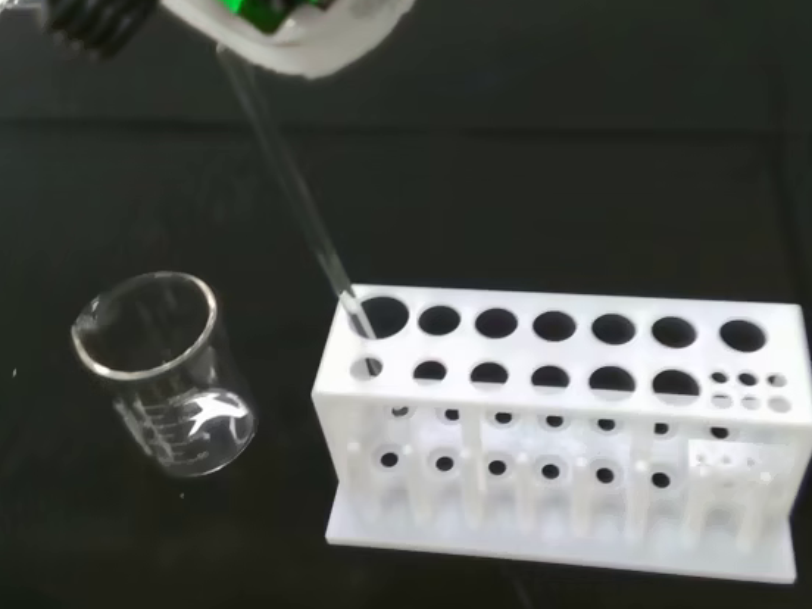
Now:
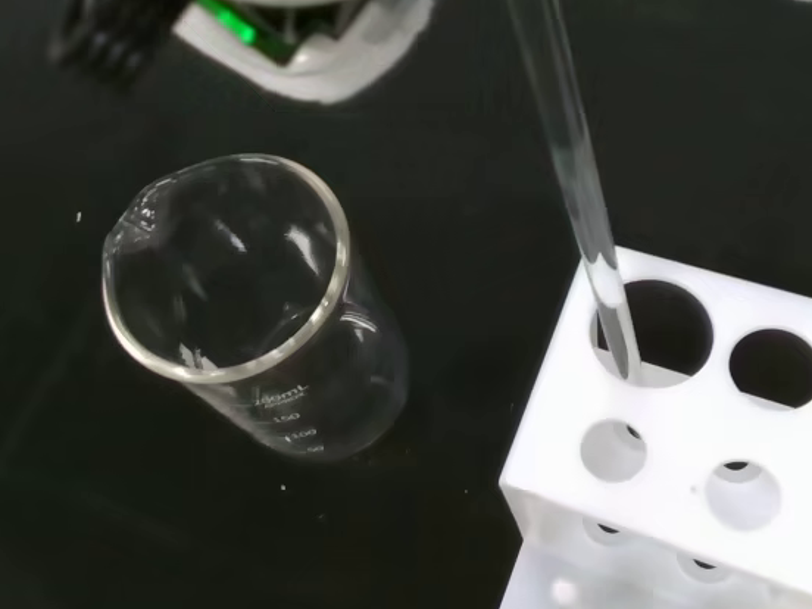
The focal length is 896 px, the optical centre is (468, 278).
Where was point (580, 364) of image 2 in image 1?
[345, 338]
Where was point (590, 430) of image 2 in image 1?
[353, 363]
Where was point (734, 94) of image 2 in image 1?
[428, 241]
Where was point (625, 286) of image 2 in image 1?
[362, 303]
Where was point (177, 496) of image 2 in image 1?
[103, 517]
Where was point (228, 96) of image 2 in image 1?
[108, 286]
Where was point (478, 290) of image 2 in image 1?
[291, 364]
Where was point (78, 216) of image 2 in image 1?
[7, 372]
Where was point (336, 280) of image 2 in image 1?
[211, 317]
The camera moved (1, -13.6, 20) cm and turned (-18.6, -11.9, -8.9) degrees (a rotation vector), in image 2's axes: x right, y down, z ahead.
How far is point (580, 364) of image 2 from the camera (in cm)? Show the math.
In image 1: (345, 338)
Lens distortion: small
With the camera's turn undone = (345, 338) rotated by (18.6, 11.9, 8.9) degrees = (547, 37)
Shift in y = 37 - 364 = -327 px
Pixels from centre = 37 - 278 = -241 px
Depth = (focal length * move down - pixels from centre * move ahead) / shift = (896 * (-13.6) - (-241) * 20) / (-327) = (-12185.6 - (-4820)) / (-327) = -7365.6 / (-327) = 22.5 cm
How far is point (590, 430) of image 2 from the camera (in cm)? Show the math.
In image 1: (353, 363)
Lens distortion: small
With the camera's turn undone = (353, 363) rotated by (18.6, 11.9, 8.9) degrees = (551, 64)
Shift in y = 64 - 430 = -366 px
Pixels from centre = 64 - 278 = -214 px
Depth = (focal length * move down - pixels from centre * move ahead) / shift = (896 * (-13.6) - (-214) * 20) / (-366) = (-12185.6 - (-4280)) / (-366) = -7905.6 / (-366) = 21.6 cm
